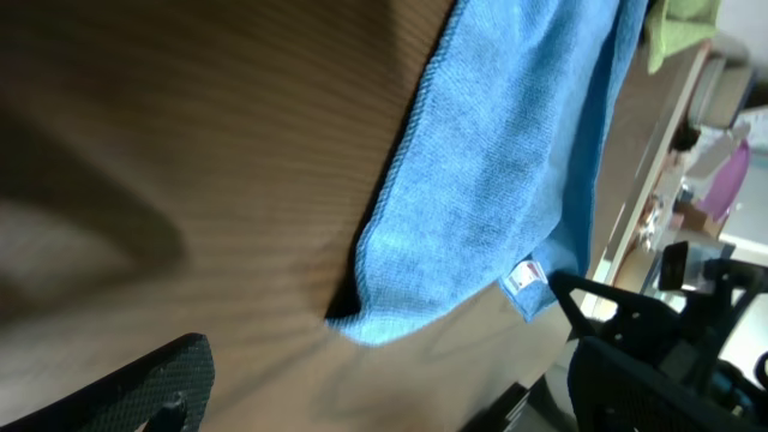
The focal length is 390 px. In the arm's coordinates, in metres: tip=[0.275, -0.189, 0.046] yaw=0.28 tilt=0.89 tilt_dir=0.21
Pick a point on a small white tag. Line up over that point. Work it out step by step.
Small white tag: at (526, 274)
Where the gripper would land: (245, 262)
Error right in the image ≈ 0.216 m
Error up in the image ≈ -0.116 m
Image right, in the arm's axes = (cos(yaw), sin(yaw)) = (cos(0.28), sin(0.28)) = (0.961, 0.276)
Image up, in the arm's axes = (-sin(yaw), cos(yaw)) = (-0.276, 0.961)
Move = error right · image right + error up · image up = 0.216 · (0.961, 0.276) + (-0.116) · (-0.276, 0.961) = (0.240, -0.052) m
Goal = tip + move = (0.275, -0.189) + (0.240, -0.052) = (0.515, -0.241) m
Distance to move = √(0.240² + (-0.052)²) = 0.246 m
Lined up before moving (within 0.02 m)? 0.246 ≥ 0.02, so no
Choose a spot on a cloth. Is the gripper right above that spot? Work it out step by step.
Cloth: at (486, 202)
Where the gripper would land: (245, 262)
Error right in the image ≈ 0.142 m
Error up in the image ≈ -0.026 m, after correcting for the viewing angle (in raw pixels, the point is above the landing spot)
Image right, in the arm's axes = (cos(yaw), sin(yaw)) = (cos(0.28), sin(0.28)) = (0.961, 0.276)
Image up, in the arm's axes = (-sin(yaw), cos(yaw)) = (-0.276, 0.961)
Move = error right · image right + error up · image up = 0.142 · (0.961, 0.276) + (-0.026) · (-0.276, 0.961) = (0.144, 0.014) m
Goal = tip + move = (0.275, -0.189) + (0.144, 0.014) = (0.419, -0.175) m
Distance to move = √(0.144² + 0.014²) = 0.145 m
Lined up (within 0.02 m)? 0.145 ≥ 0.02, so no
